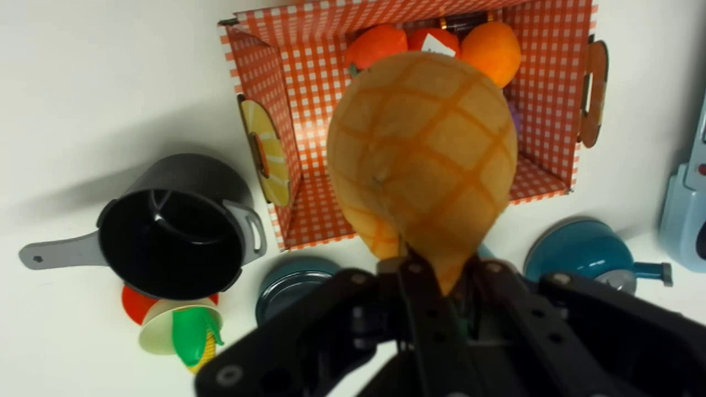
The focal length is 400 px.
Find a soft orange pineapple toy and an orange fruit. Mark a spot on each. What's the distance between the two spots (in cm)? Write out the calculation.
Soft orange pineapple toy: pixel (422, 143), depth ≈ 13.4 cm
Orange fruit: pixel (492, 53), depth ≈ 34.1 cm
Offset across the image ≈ 14.0 cm
Depth offset = 34.1 − 13.4 = 20.7 cm
Distance = √(offset across the image² + depth offset²) = √(14.0² + 20.7²) = 25.0 cm
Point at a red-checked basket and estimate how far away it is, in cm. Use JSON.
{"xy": [320, 71], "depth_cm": 36.8}
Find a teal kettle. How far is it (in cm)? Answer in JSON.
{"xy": [579, 250], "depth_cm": 46.6}
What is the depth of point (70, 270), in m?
0.415
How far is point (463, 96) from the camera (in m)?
0.140
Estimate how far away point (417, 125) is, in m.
0.135
